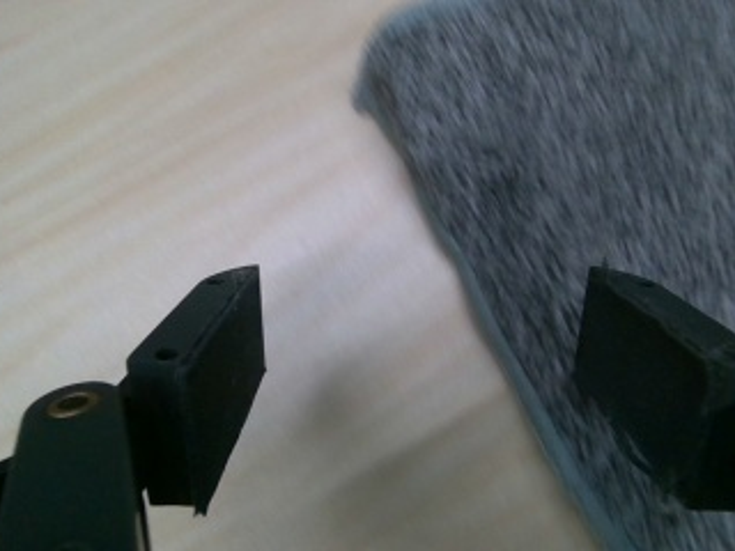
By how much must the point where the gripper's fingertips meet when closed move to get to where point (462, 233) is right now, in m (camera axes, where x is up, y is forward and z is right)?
(0.019, 0.018, 0.013)

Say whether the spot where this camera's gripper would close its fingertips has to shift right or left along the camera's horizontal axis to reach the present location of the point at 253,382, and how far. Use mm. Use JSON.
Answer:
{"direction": "left", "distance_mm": 34}

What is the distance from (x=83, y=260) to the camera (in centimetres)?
14.5

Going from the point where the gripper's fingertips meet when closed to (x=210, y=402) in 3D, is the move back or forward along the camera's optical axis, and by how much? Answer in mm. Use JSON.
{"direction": "back", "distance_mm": 38}

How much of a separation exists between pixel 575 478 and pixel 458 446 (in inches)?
1.03

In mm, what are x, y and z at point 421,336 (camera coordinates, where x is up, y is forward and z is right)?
(-15, 124, 13)

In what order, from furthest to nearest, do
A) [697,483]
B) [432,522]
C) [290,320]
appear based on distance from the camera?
[290,320], [432,522], [697,483]

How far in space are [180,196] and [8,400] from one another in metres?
0.071

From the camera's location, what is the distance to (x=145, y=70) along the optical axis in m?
0.165

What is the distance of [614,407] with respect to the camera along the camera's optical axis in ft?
0.277

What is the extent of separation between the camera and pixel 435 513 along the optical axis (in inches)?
4.34

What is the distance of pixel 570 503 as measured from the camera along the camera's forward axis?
107mm

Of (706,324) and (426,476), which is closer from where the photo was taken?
(706,324)

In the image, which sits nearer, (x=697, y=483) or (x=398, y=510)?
(x=697, y=483)

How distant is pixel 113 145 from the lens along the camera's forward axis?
0.157 metres

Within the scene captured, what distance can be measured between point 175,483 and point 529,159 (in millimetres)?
114

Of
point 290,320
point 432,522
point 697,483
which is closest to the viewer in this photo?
point 697,483

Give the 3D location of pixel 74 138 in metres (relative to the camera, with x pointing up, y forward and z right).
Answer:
(0.044, 0.160, -0.093)

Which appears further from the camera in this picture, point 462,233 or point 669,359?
point 462,233

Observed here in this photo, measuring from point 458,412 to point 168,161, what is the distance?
0.364 ft

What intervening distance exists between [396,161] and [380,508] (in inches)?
3.53

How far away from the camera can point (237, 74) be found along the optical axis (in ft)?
0.522

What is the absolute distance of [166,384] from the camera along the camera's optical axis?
0.067m

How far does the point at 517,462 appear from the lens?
111 mm

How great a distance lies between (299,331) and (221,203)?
1.80 inches

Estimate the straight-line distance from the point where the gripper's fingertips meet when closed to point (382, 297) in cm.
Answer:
1.7

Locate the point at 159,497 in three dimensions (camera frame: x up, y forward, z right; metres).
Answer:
(-0.032, 0.071, -0.030)
